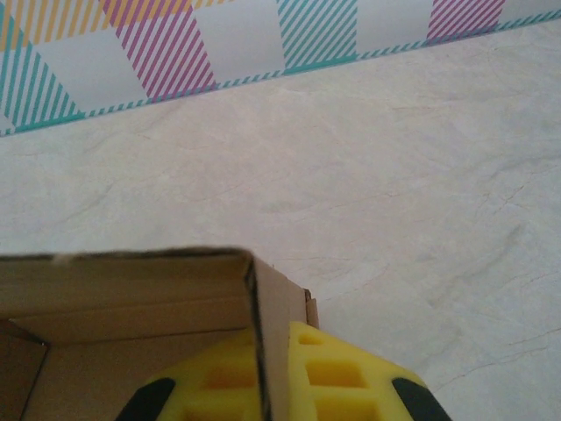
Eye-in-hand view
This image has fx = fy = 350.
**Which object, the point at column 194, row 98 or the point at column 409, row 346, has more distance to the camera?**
the point at column 194, row 98

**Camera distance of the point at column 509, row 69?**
35.2 cm

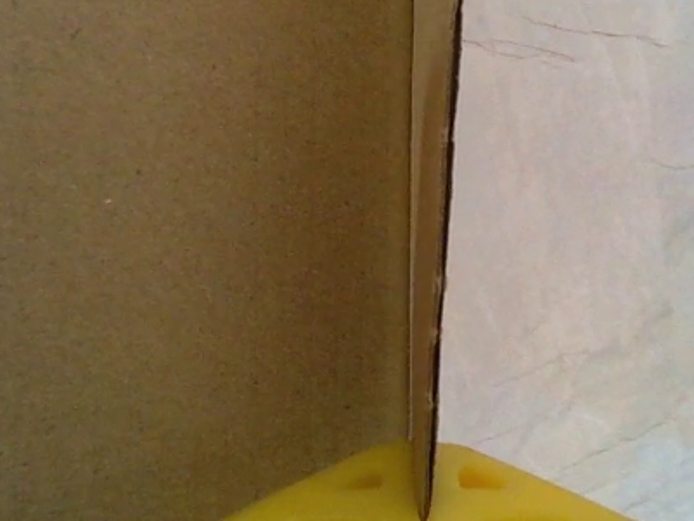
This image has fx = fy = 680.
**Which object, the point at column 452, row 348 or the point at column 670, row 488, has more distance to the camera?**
the point at column 670, row 488

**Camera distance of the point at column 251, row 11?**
10.8 cm

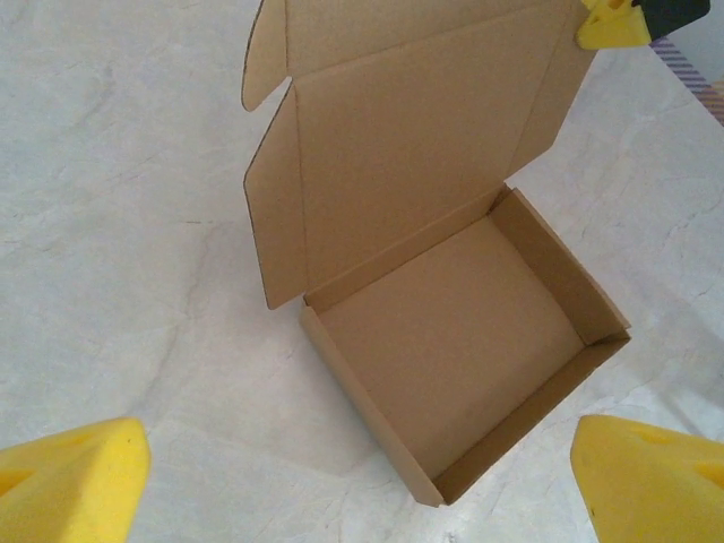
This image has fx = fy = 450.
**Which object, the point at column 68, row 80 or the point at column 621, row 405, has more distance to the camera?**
the point at column 621, row 405

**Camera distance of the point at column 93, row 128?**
31.3 cm

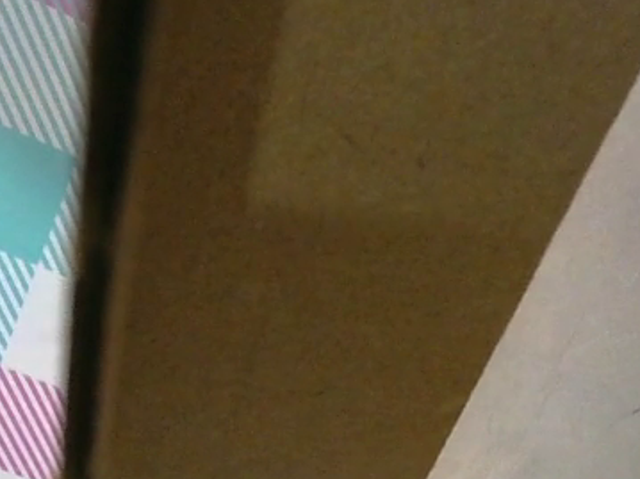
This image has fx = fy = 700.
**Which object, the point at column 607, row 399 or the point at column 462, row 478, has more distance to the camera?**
the point at column 462, row 478

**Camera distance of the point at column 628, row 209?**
32.9 cm

